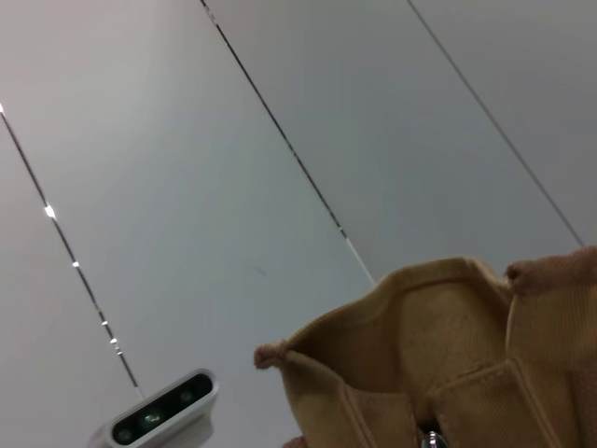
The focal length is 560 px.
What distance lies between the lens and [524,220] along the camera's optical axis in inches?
25.12

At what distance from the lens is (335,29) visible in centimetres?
77.6

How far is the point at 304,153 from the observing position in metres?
0.94

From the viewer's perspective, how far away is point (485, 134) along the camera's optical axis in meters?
0.64

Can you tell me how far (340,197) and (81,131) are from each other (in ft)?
1.35

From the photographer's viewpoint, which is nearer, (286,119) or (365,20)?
(365,20)

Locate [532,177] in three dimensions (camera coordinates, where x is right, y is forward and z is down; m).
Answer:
(0.245, 0.613, -0.051)

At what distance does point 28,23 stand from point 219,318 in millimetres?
571

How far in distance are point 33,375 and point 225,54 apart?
609 mm

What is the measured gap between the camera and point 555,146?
0.58 m

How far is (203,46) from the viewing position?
3.292 feet

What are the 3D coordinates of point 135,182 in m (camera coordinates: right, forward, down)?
(-0.256, 0.858, -0.065)

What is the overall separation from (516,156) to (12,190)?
660 millimetres

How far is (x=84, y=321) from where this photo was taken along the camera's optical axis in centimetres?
75.1

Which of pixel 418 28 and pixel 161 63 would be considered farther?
pixel 161 63

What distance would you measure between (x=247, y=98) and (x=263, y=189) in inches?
7.02

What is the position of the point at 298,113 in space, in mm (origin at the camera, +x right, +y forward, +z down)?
(-9, 913, -181)

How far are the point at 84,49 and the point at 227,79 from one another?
9.19 inches

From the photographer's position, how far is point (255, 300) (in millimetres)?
838

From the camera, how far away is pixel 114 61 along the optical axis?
0.94m
